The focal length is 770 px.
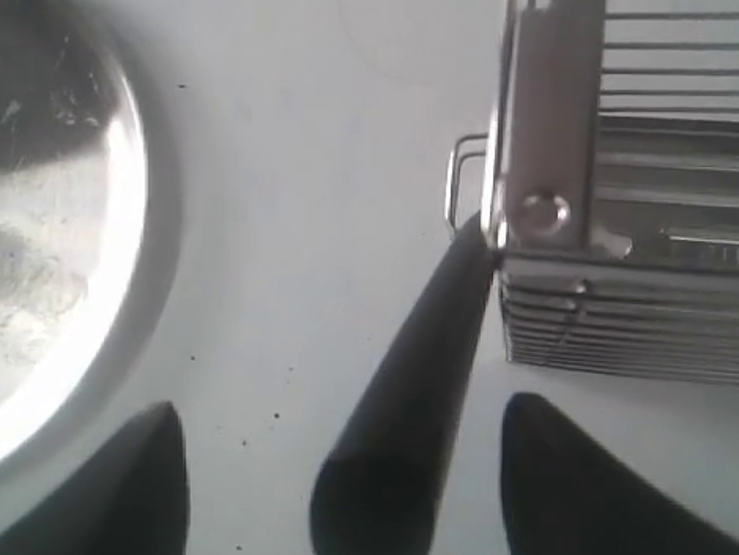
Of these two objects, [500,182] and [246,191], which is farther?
[246,191]

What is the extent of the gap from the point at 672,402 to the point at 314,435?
0.136 metres

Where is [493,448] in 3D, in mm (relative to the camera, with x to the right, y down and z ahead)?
(48, 66, 303)

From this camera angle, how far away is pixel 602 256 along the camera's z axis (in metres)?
0.107

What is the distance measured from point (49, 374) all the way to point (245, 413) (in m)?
0.088

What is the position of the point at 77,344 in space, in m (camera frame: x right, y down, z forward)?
(-0.125, 0.029, 0.329)

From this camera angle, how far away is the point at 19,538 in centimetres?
8.2

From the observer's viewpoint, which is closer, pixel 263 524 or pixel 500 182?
pixel 500 182

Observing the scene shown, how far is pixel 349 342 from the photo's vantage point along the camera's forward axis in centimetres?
31.8

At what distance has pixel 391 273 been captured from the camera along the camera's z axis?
32.1cm

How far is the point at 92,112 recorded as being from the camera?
1.145 feet

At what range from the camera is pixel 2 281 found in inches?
13.39

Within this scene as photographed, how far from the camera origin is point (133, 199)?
33.8cm

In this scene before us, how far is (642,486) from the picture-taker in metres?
0.089

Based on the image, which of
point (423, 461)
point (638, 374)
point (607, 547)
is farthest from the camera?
point (638, 374)

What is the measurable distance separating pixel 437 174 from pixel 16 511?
0.740 ft

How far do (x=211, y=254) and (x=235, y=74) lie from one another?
8.3cm

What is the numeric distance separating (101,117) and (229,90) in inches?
2.37

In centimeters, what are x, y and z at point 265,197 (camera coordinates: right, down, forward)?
(-4.5, -3.5, 33.4)

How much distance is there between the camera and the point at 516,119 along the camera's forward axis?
0.106m

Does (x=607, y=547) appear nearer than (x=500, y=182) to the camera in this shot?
Yes

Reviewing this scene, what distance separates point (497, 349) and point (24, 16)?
267mm

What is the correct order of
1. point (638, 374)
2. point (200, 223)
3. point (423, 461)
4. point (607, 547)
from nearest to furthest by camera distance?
point (607, 547)
point (423, 461)
point (638, 374)
point (200, 223)
